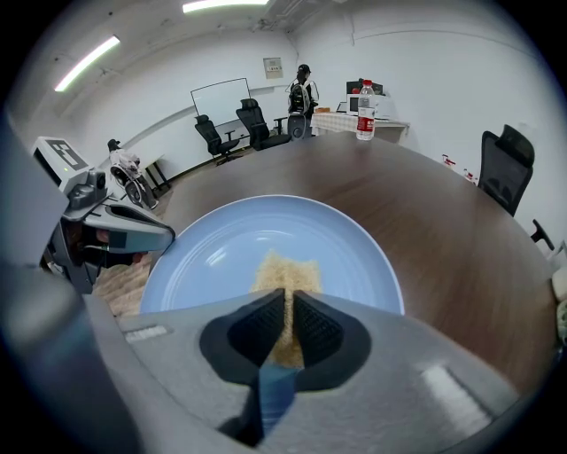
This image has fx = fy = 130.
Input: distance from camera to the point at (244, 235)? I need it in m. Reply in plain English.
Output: From the viewpoint of this photo, the point at (244, 235) is 0.176 meters away.
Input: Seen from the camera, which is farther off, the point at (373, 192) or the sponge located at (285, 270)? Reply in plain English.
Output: As for the point at (373, 192) and the sponge located at (285, 270), the farther away is the point at (373, 192).
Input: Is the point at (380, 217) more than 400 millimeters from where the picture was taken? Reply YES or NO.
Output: NO
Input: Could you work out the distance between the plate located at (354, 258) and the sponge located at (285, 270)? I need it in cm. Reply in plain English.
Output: The actual distance between the plate located at (354, 258) and the sponge located at (285, 270) is close to 6.9 centimeters.
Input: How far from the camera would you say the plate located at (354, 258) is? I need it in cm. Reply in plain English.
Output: Looking through the camera, the plate located at (354, 258) is about 12.1 centimeters away.
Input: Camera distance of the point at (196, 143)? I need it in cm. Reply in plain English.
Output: The distance from the camera to the point at (196, 143) is 275.1 centimeters.
